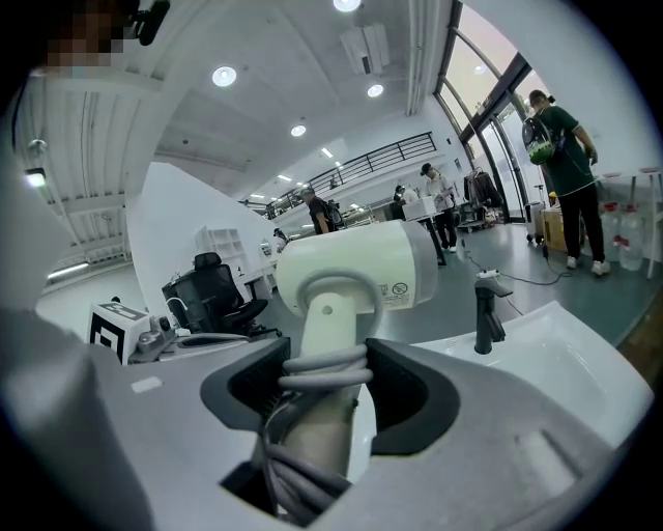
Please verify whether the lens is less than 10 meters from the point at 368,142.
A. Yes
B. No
A
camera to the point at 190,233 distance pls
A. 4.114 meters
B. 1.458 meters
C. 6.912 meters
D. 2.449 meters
D
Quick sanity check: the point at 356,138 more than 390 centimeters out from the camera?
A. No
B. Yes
B
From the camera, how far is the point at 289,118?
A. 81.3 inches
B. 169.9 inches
B
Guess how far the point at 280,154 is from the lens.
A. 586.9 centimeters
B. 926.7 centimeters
A
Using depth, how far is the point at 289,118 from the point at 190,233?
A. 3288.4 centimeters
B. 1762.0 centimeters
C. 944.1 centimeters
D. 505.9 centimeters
D
